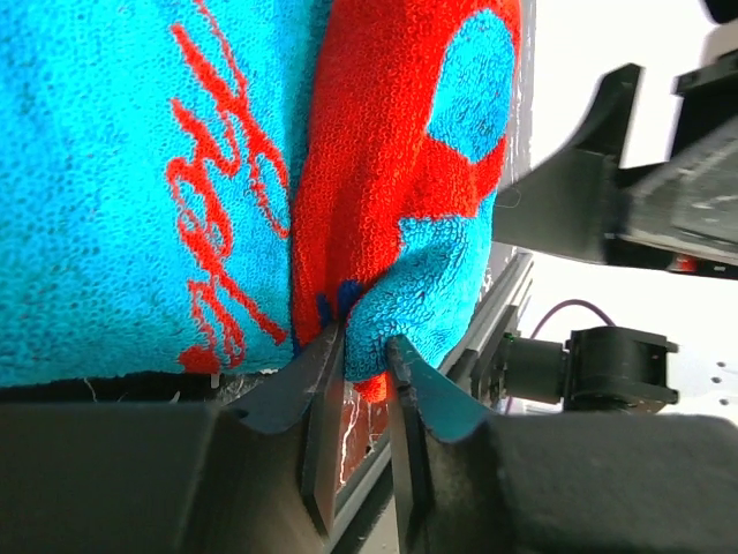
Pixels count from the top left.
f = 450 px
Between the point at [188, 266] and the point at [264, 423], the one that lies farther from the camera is the point at [188, 266].
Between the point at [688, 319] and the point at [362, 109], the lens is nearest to the point at [362, 109].
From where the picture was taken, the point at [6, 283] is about 7.4 cm away.
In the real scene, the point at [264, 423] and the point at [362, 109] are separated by 8.8 cm, point to point.
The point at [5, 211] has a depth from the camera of 7.2 cm.
